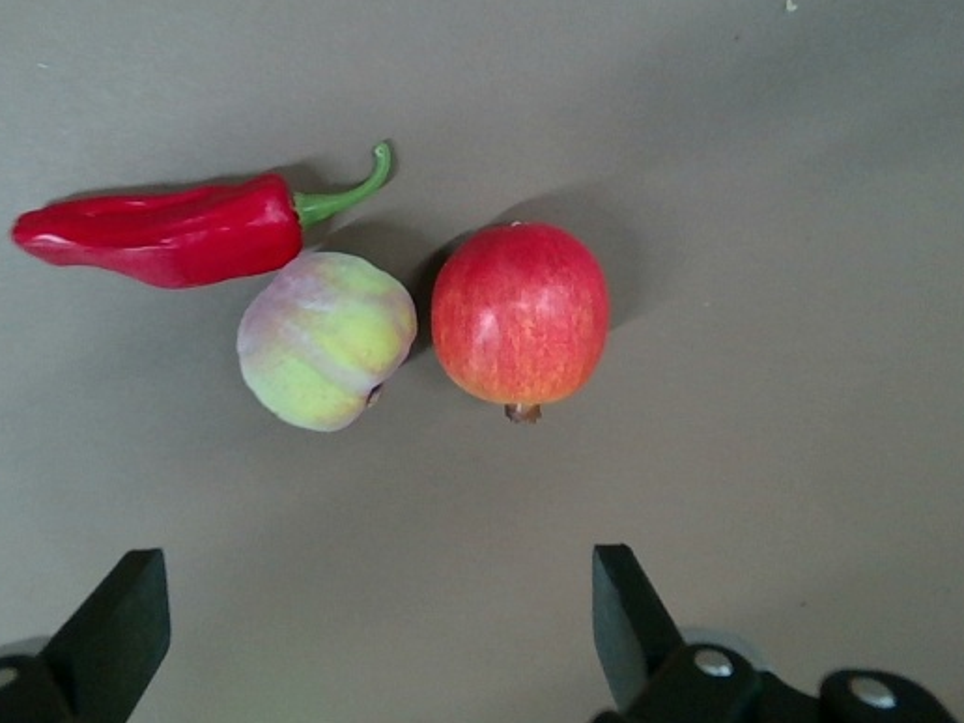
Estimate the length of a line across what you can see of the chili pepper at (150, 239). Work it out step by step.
Actual size ≈ 14.9 cm
Opposite edges: (38, 259), (356, 203)
Apparent size = √((356 - 38)² + (259 - 203)²) = 323 px
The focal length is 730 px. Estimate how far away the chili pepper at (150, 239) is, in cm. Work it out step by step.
Depth = focal length · actual size / apparent size = 730 · 14.9 / 323 = 33.7 cm
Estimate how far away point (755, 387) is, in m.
0.36
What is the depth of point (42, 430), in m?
0.40
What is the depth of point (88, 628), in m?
0.12
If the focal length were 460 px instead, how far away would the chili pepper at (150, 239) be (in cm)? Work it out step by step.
Depth = focal length · actual size / apparent size = 460 · 14.9 / 323 = 21.2 cm
